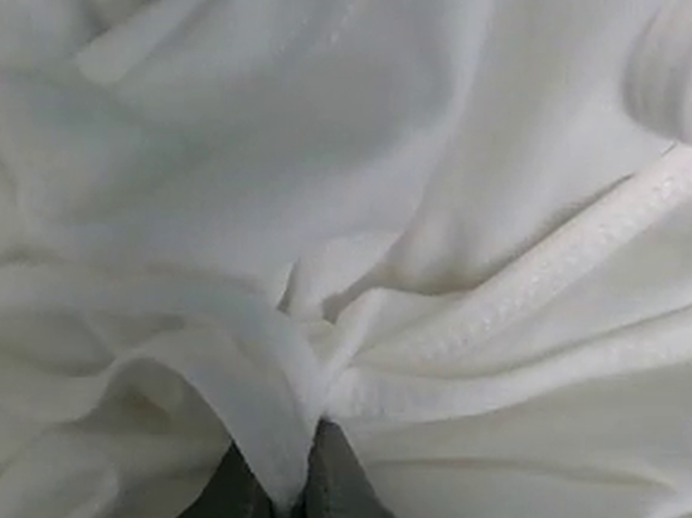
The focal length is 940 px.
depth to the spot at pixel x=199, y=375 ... 13.3 centimeters
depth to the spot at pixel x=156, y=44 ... 13.3 centimeters
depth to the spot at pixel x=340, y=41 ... 13.3 centimeters
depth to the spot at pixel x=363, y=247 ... 14.2 centimeters
